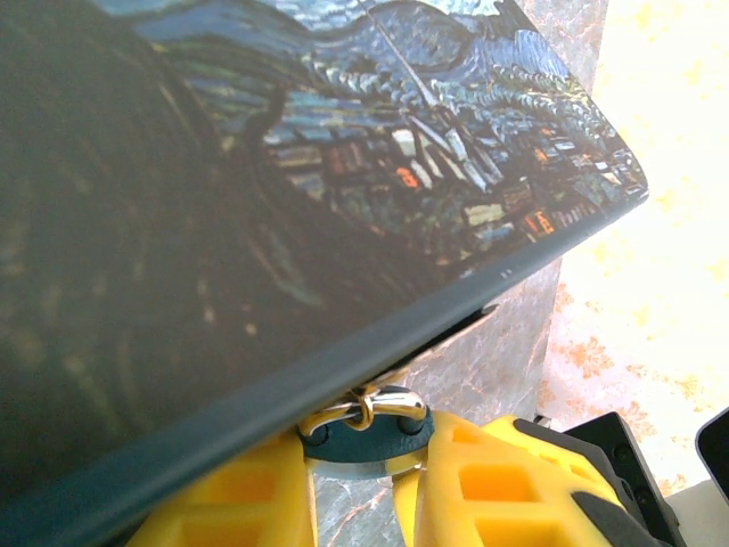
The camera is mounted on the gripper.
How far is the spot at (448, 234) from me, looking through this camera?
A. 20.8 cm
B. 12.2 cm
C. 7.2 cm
C
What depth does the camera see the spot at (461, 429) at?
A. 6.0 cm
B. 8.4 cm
B
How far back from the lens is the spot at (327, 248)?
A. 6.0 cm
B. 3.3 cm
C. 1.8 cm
A
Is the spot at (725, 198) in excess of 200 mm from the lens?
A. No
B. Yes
B
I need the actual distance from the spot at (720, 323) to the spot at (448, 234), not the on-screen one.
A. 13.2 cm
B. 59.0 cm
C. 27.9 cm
B
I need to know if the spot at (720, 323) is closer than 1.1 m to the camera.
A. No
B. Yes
B
